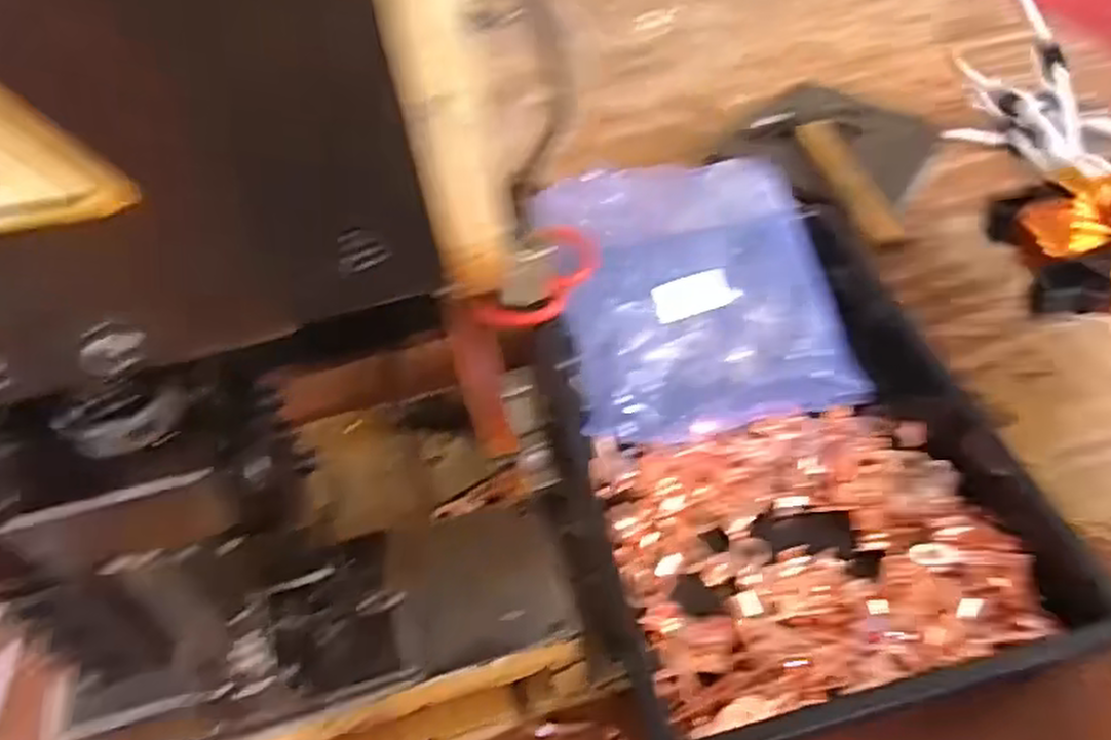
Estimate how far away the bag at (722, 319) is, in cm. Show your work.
Endpoints: (565, 323), (818, 260)
Actual span ≈ 19.3 cm
Apparent span = √((818 - 565)² + (323 - 260)²) = 261 px
Focal length ≈ 810 px
Depth = focal length · actual span / apparent span = 810 · 19.3 / 261 = 59.9 cm
